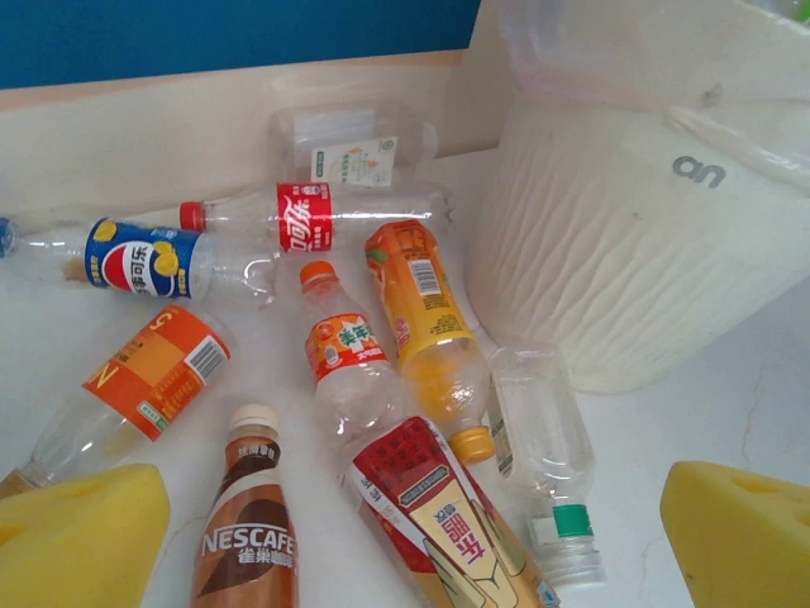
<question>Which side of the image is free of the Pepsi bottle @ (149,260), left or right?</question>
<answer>right</answer>
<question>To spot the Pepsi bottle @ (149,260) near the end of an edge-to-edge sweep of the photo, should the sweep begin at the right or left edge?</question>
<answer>right</answer>
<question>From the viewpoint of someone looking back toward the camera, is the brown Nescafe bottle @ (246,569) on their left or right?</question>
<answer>right</answer>
